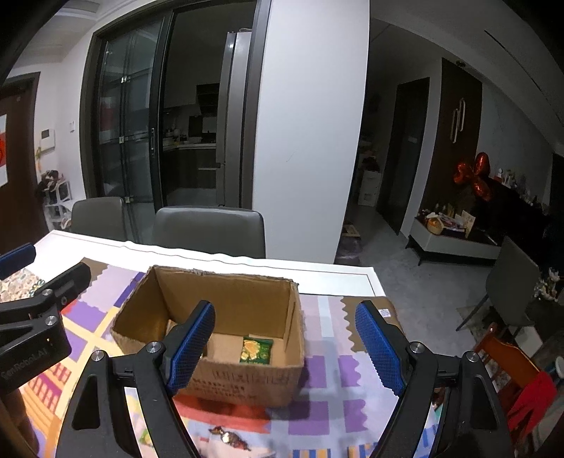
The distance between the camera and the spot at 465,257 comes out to 6.7 ft.
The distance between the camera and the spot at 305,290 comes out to 1.7 ft.
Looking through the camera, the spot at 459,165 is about 5.5 ft away.
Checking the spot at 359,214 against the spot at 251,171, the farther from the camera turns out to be the spot at 359,214.
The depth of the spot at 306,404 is 0.9 ft.
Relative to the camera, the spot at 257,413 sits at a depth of 0.8 ft.
